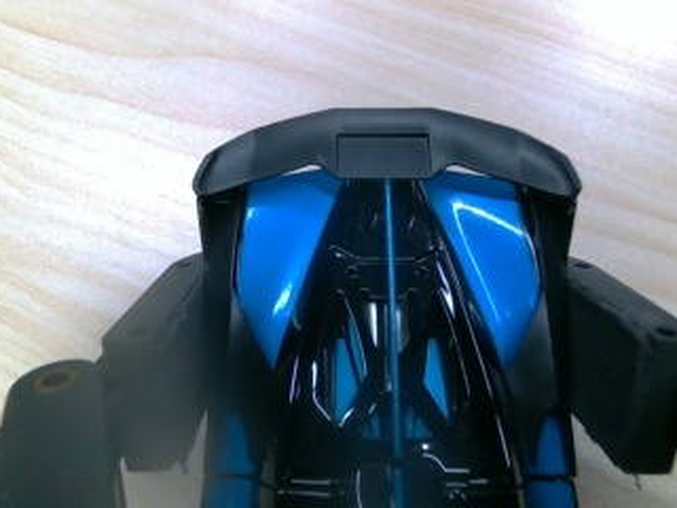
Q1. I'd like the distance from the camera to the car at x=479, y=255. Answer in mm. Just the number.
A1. 75

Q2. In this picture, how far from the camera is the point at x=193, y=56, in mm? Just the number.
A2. 132

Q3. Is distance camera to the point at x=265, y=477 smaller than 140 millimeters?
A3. Yes

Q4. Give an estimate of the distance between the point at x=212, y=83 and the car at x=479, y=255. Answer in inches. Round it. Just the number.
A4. 4

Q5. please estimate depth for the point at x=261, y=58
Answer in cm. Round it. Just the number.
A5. 13

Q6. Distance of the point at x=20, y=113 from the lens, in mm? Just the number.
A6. 128

